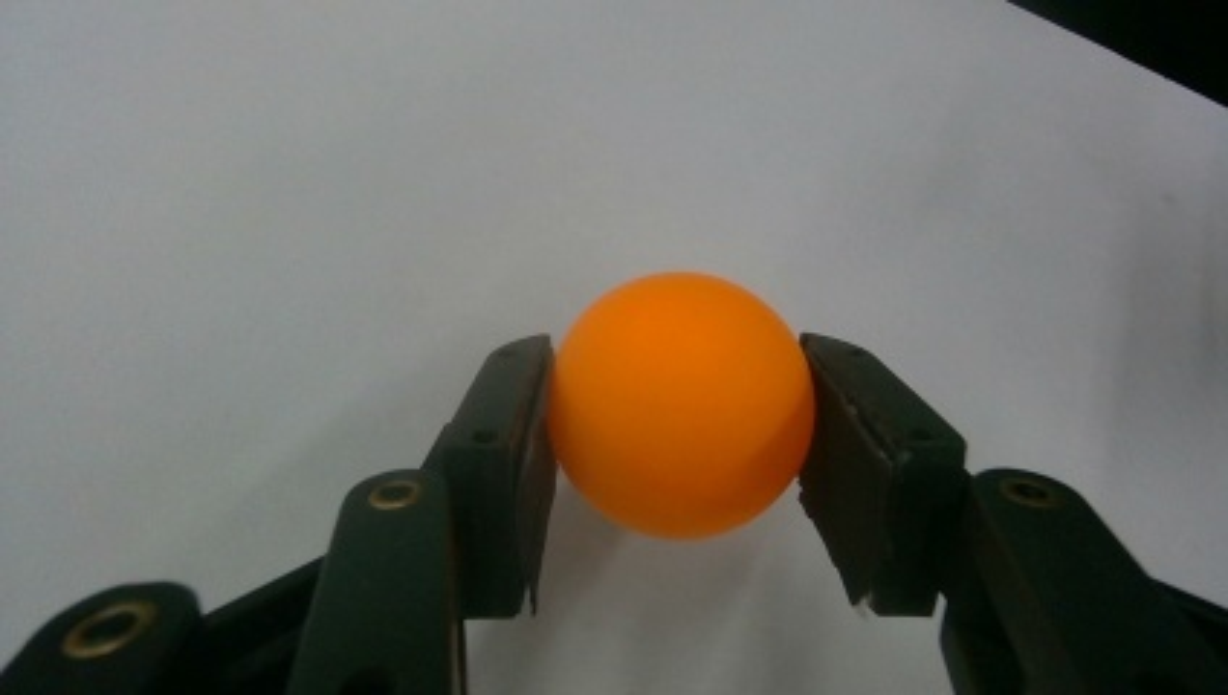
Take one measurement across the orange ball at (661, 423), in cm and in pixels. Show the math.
Actual size ≈ 3.3 cm
Edge pixels: (587, 498), (772, 313)
Size in the image = √((772 − 587)² + (498 − 313)²) = 262 px
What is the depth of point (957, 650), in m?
0.068
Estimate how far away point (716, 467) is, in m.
0.071
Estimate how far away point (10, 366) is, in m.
0.120
